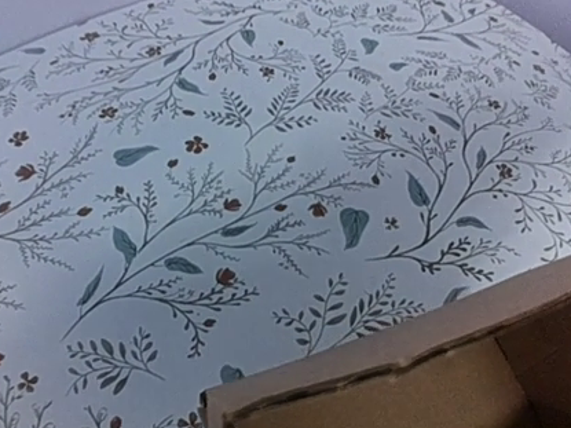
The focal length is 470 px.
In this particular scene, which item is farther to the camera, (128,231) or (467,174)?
(467,174)

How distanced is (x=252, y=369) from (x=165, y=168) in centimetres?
15.2

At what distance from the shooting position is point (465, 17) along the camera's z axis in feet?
1.70

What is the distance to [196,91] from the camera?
1.207 ft

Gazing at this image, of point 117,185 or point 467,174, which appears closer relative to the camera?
point 117,185

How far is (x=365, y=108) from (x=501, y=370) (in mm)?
231

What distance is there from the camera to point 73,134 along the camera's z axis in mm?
327

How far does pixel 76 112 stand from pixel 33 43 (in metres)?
0.14

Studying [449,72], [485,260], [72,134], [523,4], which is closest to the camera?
[485,260]

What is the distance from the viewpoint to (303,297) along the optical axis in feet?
0.87

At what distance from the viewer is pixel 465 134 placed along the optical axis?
37.3cm

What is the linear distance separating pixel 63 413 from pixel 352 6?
47.6cm

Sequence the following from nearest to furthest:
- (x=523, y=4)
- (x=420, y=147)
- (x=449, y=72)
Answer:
(x=420, y=147)
(x=449, y=72)
(x=523, y=4)

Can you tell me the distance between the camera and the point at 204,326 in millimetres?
248

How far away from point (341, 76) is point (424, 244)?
178mm

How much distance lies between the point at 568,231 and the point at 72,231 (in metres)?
0.36

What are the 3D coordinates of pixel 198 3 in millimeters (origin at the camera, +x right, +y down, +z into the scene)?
(-91, -225, 460)

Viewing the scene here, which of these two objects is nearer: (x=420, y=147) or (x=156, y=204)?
(x=156, y=204)

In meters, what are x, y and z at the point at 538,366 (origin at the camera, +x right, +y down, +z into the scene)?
(0.135, 0.079, 0.215)

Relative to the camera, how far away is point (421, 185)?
33.1cm

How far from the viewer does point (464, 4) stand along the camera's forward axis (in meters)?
0.54

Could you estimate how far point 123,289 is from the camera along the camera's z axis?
0.839ft

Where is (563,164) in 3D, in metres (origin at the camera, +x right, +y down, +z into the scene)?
(0.249, -0.047, 0.371)
